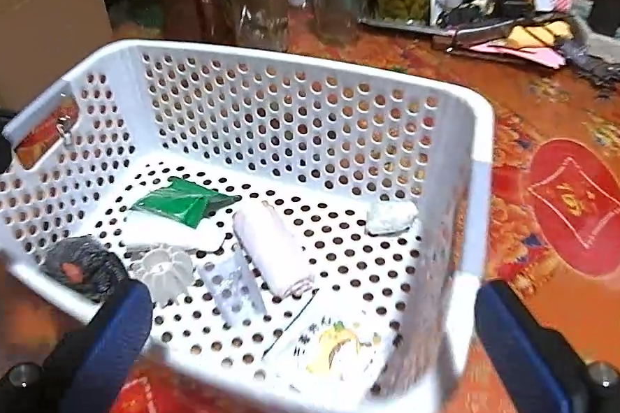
Q1. Mirror this picture across its vertical midline: is the black pouch now left or right of centre? Answer in JSON.
A1. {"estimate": "right"}

Q2. Dragging the black pouch to the left in the image: toward the centre or away from the centre? Answer in JSON.
A2. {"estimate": "away from the centre"}

Q3. If the green packet at <177, 205> gets towed away from the middle of the image, which side goes first, right or left? Answer in JSON.
A3. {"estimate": "left"}

Q4. Scanning the photo from the right edge inward, does the yellow printed packet at <329, 344> show up later than the green packet at <177, 205>? Answer in JSON.
A4. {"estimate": "no"}

Q5. In a Cartesian frame with y pointing up over the image, would subtracting the y of the yellow printed packet at <329, 344> from the y of the black pouch give a negative or positive number? Answer in JSON.
A5. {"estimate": "positive"}

